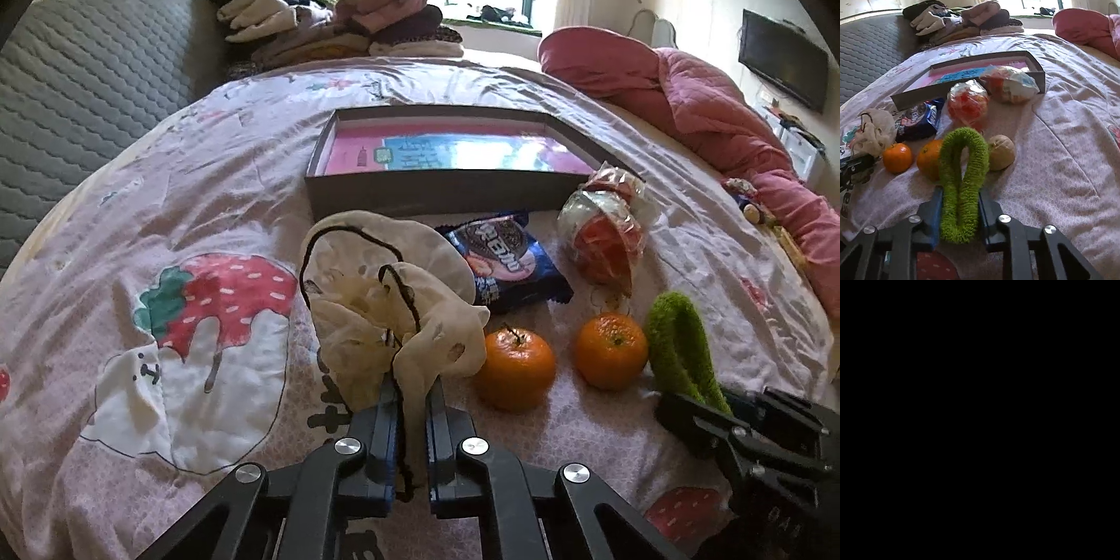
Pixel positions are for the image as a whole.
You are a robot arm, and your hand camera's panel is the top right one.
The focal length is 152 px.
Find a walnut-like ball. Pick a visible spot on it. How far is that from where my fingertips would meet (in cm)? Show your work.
Where the fingertips would meet: at (961, 193), depth ≈ 12.9 cm
Walnut-like ball: at (1001, 152), depth ≈ 12.7 cm
Forward = object depth - fingertip depth = 12.7 - 12.9 = -0.2 cm
Right of the fingertips ≈ 3.4 cm
Down from the fingertips ≈ -3.5 cm
Straight-line distance = sqrt(forward^2 + right^2 + down^2) = sqrt((-0.2)^2 + 3.4^2 + (-3.5)^2) = 4.9 cm
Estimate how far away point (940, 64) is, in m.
0.427
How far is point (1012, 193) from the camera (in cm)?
11.7
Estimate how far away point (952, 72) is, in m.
0.394
